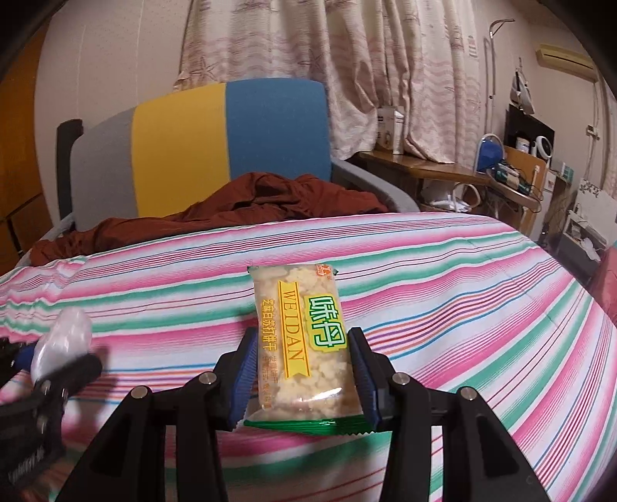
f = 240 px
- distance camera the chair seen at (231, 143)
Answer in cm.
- 71.9cm
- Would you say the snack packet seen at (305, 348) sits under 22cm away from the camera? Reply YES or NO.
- YES
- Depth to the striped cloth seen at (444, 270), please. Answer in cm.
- 24.9cm
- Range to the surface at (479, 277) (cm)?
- 23.7cm
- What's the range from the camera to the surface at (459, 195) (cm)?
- 86.5cm
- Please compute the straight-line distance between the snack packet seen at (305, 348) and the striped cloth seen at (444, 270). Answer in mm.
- 223mm
